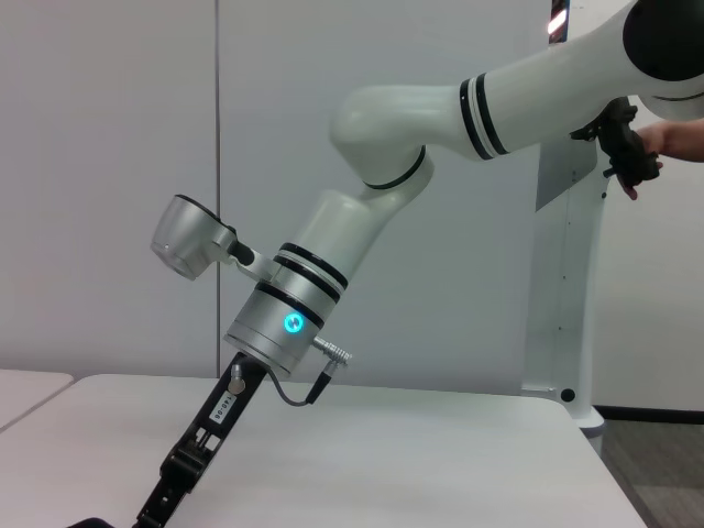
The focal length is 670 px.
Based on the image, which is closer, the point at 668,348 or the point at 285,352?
the point at 285,352

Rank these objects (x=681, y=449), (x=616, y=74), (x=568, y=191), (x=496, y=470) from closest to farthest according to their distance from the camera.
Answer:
(x=616, y=74) → (x=496, y=470) → (x=568, y=191) → (x=681, y=449)

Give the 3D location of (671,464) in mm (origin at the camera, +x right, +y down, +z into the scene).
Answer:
(1092, 658, 2258)

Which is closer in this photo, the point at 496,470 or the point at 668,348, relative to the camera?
the point at 496,470

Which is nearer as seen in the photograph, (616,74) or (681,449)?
(616,74)

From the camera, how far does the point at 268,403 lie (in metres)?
0.752

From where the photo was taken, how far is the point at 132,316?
0.840 meters

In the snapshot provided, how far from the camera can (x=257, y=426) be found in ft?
2.254

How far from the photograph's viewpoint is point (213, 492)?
1.805ft

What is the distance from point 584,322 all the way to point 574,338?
0.052m

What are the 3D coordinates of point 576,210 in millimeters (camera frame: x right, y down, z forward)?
(646, -159, 1872)

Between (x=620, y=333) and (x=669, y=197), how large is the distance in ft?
1.640

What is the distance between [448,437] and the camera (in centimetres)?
66.9

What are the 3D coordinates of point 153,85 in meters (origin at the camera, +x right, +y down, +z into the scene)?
(-0.222, -0.213, 0.785)

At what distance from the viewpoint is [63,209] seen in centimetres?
81.9

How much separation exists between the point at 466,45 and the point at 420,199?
180 mm

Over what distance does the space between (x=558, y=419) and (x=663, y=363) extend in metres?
1.931

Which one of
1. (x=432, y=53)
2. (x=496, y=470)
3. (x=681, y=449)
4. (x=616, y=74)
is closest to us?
(x=616, y=74)

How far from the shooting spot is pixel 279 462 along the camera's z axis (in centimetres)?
60.6

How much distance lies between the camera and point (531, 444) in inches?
25.81

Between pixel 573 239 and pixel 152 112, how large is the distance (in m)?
1.399

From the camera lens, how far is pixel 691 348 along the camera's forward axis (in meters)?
2.382

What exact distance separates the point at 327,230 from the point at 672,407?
236.6 centimetres
